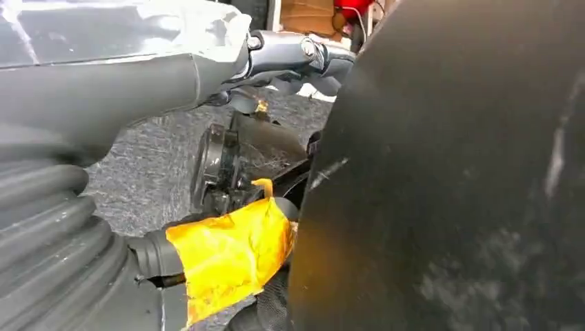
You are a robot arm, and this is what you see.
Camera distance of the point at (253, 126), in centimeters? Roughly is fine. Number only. 43
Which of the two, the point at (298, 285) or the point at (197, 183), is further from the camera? point at (197, 183)
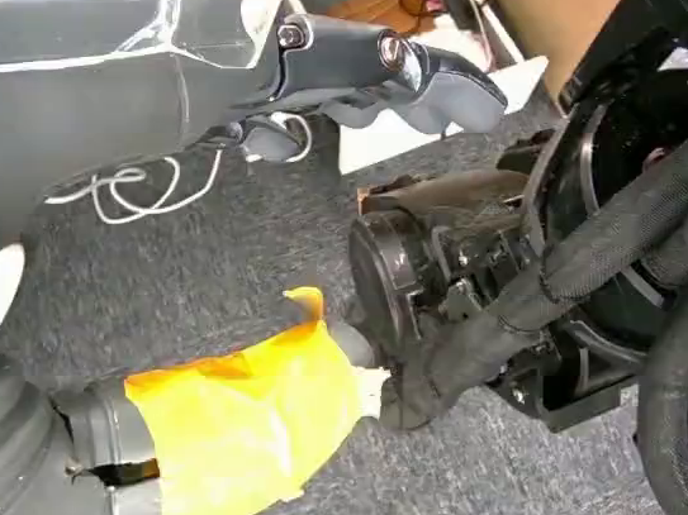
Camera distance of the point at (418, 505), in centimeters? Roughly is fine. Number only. 86
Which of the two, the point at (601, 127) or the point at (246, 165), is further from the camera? point at (246, 165)
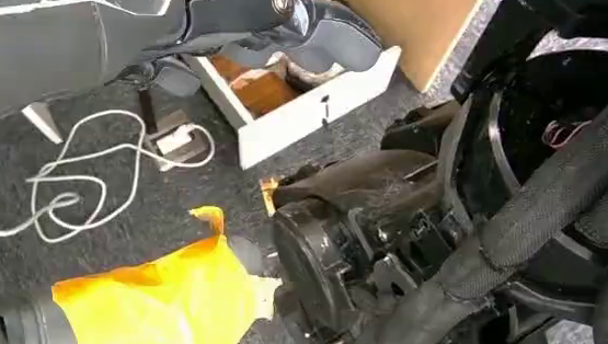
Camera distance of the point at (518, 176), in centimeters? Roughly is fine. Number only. 21
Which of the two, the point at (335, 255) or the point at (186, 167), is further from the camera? point at (186, 167)
